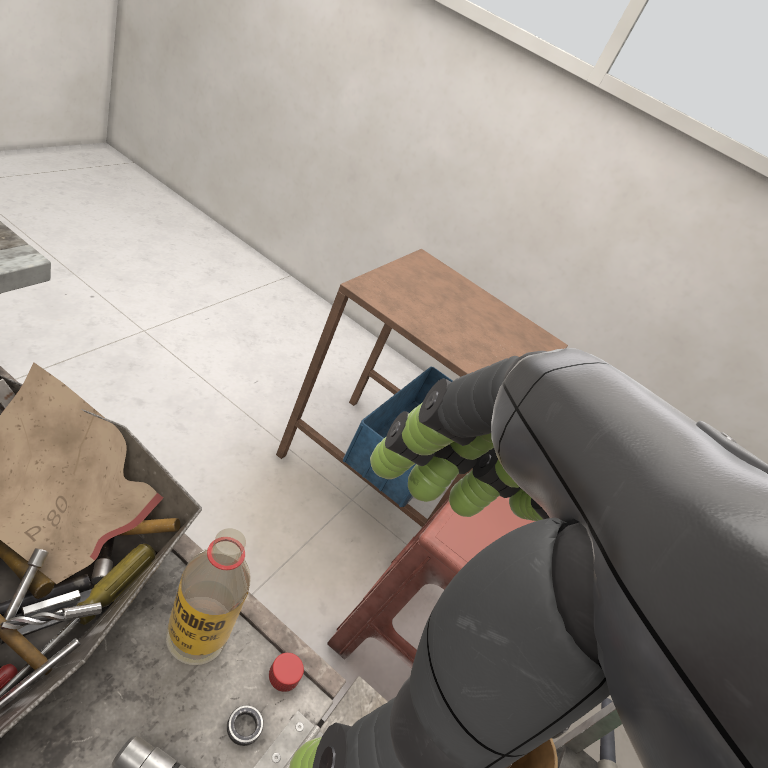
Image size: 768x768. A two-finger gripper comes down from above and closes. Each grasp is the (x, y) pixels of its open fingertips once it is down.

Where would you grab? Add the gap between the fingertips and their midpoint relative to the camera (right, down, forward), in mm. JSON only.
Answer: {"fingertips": [[262, 659], [307, 689]], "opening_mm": 51, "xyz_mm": [-93, 272, 562]}

